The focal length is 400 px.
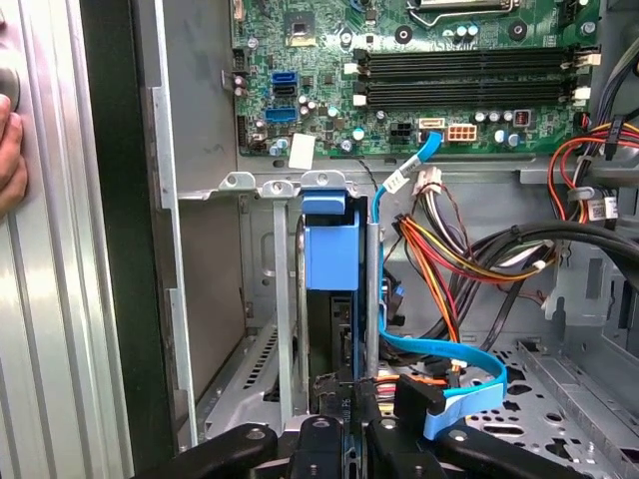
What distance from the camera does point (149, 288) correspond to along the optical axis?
0.504ft

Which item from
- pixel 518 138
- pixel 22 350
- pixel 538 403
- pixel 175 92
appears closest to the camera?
pixel 175 92

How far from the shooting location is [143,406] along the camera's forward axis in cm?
16.3

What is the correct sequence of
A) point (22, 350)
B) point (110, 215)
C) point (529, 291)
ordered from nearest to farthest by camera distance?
point (110, 215) < point (529, 291) < point (22, 350)

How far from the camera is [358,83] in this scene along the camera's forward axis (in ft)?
0.890

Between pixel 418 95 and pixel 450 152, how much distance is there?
46mm

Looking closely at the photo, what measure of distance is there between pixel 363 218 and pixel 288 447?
0.094 meters

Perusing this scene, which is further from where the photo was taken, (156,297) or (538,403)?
(538,403)

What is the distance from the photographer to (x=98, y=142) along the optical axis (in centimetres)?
14.5

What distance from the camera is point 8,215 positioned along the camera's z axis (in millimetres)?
349

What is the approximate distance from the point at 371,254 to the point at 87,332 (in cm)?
31.7

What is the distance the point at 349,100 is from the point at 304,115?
0.114ft

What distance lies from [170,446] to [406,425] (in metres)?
0.109

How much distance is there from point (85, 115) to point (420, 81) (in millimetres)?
271

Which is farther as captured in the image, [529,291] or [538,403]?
[529,291]

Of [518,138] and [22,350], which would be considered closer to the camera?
[518,138]

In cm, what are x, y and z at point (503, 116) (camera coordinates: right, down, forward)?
(12.7, -8.8, 27.1)

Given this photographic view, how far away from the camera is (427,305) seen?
1.041ft

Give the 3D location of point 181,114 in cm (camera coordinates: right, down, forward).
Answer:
(-7.6, -7.1, 21.5)

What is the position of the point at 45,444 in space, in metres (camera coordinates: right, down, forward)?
(-0.273, 0.200, 0.389)

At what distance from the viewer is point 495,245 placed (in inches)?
9.90

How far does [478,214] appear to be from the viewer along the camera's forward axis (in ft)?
0.984

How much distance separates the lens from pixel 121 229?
150 mm
